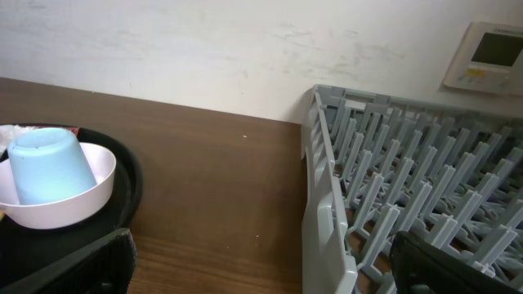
(1) Relative to the blue cup seen at (53, 175), which way, left or right in the camera view, is the gripper's sideways misalignment?
A: left
B: right
Solution: B
(2) If the camera were level and pointing due south, would the blue cup seen at (53, 175) be toward the west or east?
A: west
B: east
Solution: B
